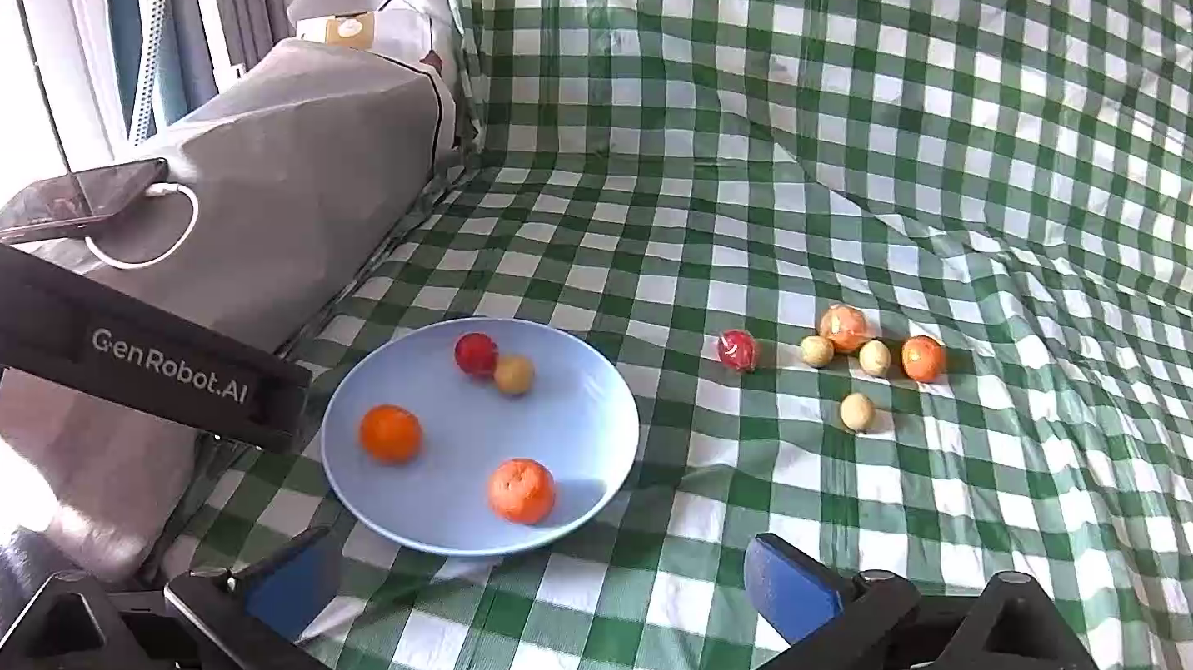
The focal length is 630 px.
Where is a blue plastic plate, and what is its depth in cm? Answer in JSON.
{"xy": [594, 464], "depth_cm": 36.8}
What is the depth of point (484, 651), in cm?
29.5
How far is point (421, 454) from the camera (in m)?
0.378
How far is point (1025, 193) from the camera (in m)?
0.524
